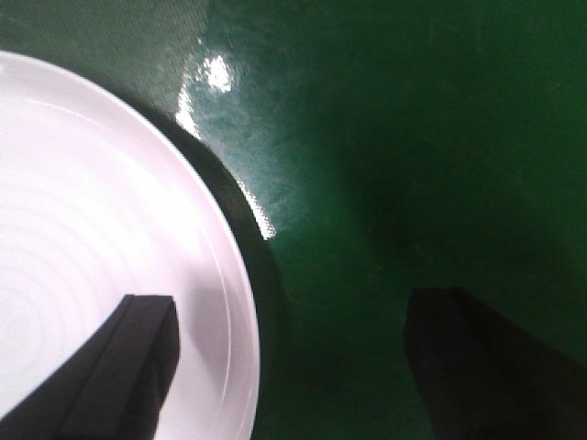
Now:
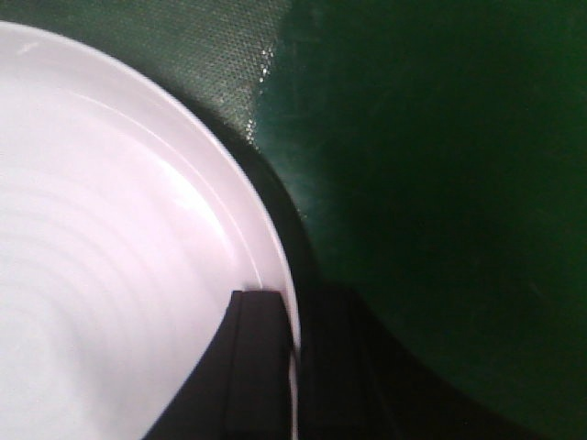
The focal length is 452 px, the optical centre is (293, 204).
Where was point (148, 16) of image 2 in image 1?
[80, 46]
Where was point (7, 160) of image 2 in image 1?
out of view
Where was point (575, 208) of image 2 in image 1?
[440, 184]
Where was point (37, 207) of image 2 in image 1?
out of view
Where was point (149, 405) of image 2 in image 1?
hidden
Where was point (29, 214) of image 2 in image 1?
out of view
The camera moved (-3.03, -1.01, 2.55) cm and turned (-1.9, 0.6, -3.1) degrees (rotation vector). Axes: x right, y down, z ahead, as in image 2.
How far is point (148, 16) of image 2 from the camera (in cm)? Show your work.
In image 1: (80, 46)
Lens distortion: small
With the camera's turn undone = (80, 46) rotated by (1.9, -0.6, 3.1) degrees = (81, 16)
Parallax in x = 81 − 148 = -67 px
Pixels from centre = 81 − 293 = -212 px
Depth = (focal length × move right − pixels from centre × move ahead) / parallax = (452 × (-3.03) − (-212) × 2.55) / (-67) = (-1369.56 − (-540.6)) / (-67) = -828.96 / (-67) = 12.4 cm
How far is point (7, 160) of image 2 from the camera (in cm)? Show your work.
In image 1: out of view, so can't triangulate
Estimated depth ≈ 13.4 cm
